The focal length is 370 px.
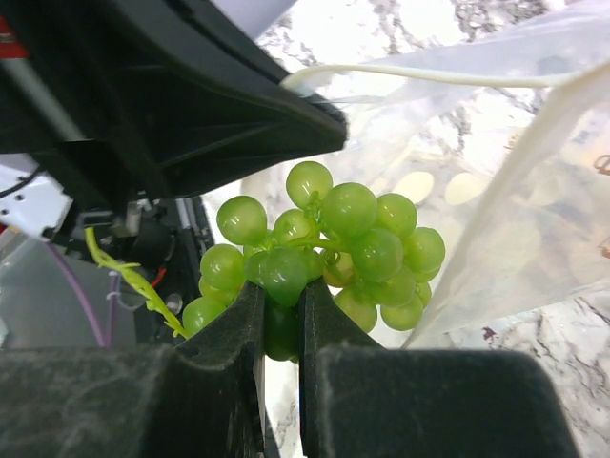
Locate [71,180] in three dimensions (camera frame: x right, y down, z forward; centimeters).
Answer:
(-7.3, -1.6, 11.5)

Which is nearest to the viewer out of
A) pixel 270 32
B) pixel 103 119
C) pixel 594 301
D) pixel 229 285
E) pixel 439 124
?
pixel 103 119

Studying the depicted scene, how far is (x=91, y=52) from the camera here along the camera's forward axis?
0.286 ft

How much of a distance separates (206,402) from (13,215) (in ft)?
1.31

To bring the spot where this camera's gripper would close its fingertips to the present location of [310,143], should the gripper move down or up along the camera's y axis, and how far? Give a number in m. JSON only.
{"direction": "up", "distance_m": 0.056}

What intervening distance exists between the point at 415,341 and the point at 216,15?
26.5 cm

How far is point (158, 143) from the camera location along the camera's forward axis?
12.8 cm

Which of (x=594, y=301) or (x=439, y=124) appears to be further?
(x=439, y=124)

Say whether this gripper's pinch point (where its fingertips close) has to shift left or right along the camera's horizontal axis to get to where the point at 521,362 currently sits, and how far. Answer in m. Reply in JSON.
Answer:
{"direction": "right", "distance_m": 0.024}

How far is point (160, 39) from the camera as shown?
9.3 cm

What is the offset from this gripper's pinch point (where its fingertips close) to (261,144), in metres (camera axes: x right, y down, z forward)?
(-0.013, -0.054, 0.001)

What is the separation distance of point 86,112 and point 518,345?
291 mm

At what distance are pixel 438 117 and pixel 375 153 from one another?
0.227 ft

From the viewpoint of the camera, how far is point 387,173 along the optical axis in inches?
14.51

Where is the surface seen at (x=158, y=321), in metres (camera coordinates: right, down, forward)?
(-0.187, 0.112, 0.466)

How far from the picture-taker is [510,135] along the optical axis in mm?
317

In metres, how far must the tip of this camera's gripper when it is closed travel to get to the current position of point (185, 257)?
0.36

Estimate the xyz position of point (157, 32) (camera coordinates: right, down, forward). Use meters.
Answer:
(-0.037, -0.049, 0.092)

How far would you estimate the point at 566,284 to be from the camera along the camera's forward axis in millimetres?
260

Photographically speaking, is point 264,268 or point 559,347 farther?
point 559,347

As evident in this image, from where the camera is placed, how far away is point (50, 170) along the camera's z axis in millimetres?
110

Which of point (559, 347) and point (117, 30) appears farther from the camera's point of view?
point (559, 347)

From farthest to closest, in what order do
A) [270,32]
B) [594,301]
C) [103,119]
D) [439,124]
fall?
[270,32] > [439,124] > [594,301] > [103,119]

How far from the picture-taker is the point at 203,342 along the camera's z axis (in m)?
0.08

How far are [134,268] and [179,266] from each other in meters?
0.05

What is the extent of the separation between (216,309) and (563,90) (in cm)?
26.0

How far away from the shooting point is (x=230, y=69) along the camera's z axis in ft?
0.38
